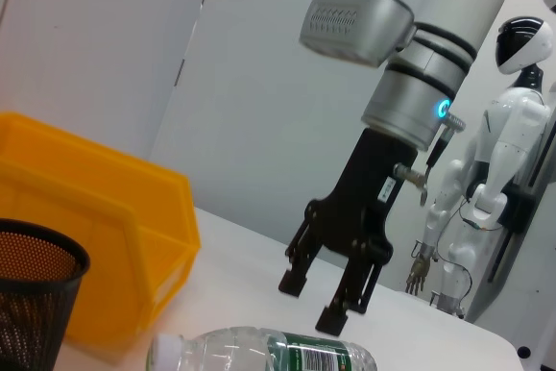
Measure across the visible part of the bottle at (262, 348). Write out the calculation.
Real span ~ 17.3 cm
Opposite edges: (150, 348), (363, 348)
Span in the image = 363 - 150 = 213 px
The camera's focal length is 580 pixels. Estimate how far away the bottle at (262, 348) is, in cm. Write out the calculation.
Depth = focal length * real span / span in the image = 580 * 17.3 / 213 = 47.1 cm
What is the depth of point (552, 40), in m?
2.031
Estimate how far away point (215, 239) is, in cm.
78.3
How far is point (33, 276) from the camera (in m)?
0.380
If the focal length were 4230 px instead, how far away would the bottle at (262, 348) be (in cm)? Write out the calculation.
Depth = focal length * real span / span in the image = 4230 * 17.3 / 213 = 343.6 cm
